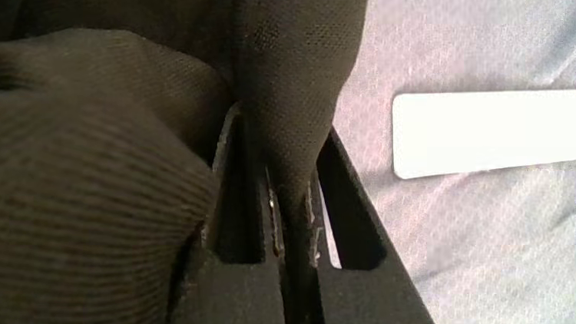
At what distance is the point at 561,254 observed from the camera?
37.2 cm

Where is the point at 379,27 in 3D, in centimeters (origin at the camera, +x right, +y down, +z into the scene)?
(5.2, -7.9, 29.1)

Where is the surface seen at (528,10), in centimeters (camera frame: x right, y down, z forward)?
(16.5, -10.5, 35.3)

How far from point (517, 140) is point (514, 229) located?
5.9 centimetres

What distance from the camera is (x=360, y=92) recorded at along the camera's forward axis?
28.7 centimetres

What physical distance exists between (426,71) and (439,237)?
102mm

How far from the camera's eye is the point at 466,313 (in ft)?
1.074

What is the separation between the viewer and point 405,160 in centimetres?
30.2

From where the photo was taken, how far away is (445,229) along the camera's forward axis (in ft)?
1.050

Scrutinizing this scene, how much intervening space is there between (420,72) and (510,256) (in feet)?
0.456

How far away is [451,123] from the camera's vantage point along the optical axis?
1.047 feet

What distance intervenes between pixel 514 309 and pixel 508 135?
0.114m

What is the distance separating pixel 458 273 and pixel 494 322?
0.150 feet

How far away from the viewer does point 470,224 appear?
0.330 meters

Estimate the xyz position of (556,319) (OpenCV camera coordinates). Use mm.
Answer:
(183, 108, 369)

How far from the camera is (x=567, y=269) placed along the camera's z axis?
375 millimetres

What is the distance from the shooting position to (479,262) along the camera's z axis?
33.4 centimetres

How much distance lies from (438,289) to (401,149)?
89 mm
